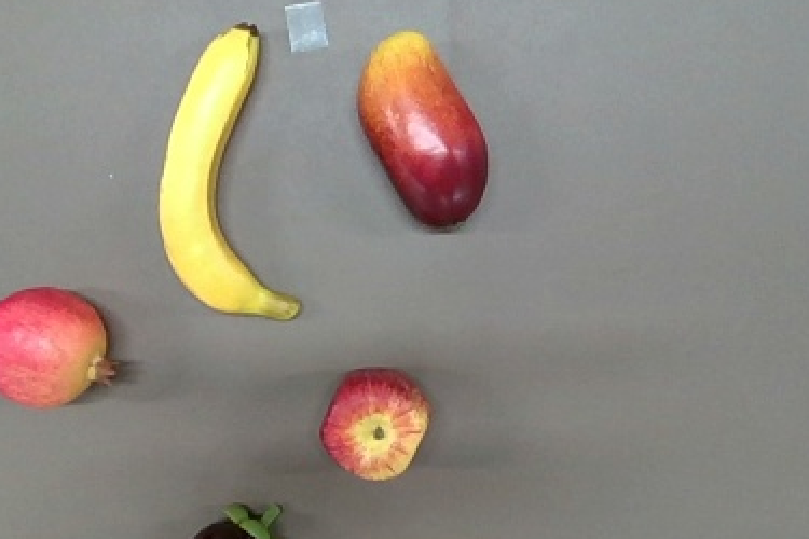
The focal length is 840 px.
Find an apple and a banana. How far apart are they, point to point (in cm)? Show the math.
Apple: at (376, 412), depth ≈ 51.4 cm
Banana: at (210, 270), depth ≈ 53.5 cm
Difference in the image plane ≈ 13.7 cm
Depth difference = 53.5 - 51.4 = 2.1 cm
Distance = √(difference in the image plane² + depth difference²) = √(13.7² + 2.1²) = 13.9 cm
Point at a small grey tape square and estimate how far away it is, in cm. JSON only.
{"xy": [305, 18], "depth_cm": 53.9}
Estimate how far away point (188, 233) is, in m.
0.530
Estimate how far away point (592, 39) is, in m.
0.534
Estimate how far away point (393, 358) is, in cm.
56.9
